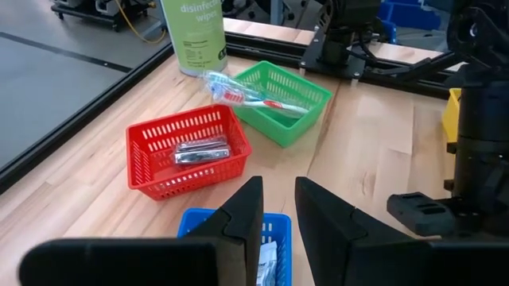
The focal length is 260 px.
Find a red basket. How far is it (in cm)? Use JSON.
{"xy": [163, 179], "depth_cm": 30.5}
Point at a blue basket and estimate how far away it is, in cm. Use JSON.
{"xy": [276, 227], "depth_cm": 27.4}
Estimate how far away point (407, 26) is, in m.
2.395
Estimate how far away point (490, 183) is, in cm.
22.7
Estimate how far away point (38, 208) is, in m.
0.339
